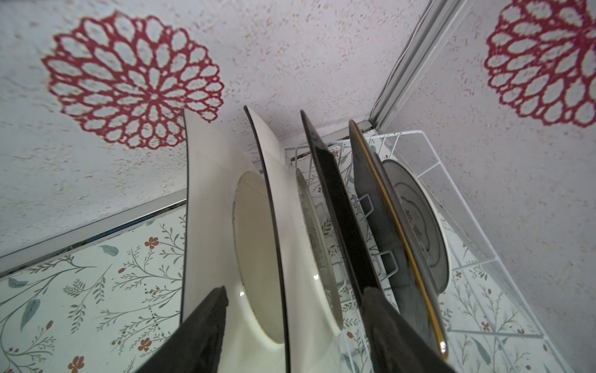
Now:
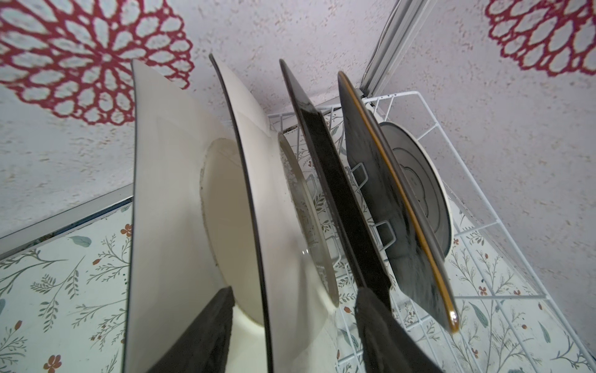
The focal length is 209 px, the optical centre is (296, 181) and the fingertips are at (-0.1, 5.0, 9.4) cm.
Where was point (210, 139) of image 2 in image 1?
[240, 172]
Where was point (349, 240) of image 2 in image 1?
[351, 259]
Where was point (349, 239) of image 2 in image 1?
[350, 258]
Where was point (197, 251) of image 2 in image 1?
[229, 272]
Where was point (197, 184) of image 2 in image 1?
[229, 213]
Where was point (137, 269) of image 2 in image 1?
[188, 284]
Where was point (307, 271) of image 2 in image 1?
[316, 295]
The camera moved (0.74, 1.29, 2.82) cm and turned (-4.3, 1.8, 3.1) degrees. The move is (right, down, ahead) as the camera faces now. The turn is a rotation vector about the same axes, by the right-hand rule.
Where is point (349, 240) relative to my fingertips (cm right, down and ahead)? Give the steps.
Match in image 1: (351, 259)
Lens distortion: small, but non-square pixels can throw off triangulation
Estimated depth ≈ 11.3 cm
Right of the camera ≈ 2.9 cm
Down from the camera ≈ 3.0 cm
Offset = (right, down, depth) − fingertips = (2.9, 3.0, 11.3) − (-0.1, 5.0, 9.4) = (3.0, -2.0, 1.9) cm
Would closing now pinch that exact spot? no
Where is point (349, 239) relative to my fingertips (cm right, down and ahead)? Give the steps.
Match in image 1: (350, 258)
Lens distortion: small
With the camera's turn undone = (350, 258) rotated by (4.3, -1.8, -3.1) degrees = (345, 237)
Disparity in x = 345 − 349 = -4 px, too small to triangulate
Estimated depth ≈ 11.3 cm
Right of the camera ≈ 2.9 cm
Down from the camera ≈ 2.9 cm
Offset = (right, down, depth) − fingertips = (2.9, 2.9, 11.3) − (-0.1, 5.0, 9.4) = (3.0, -2.1, 1.9) cm
Would closing now pinch that exact spot? no
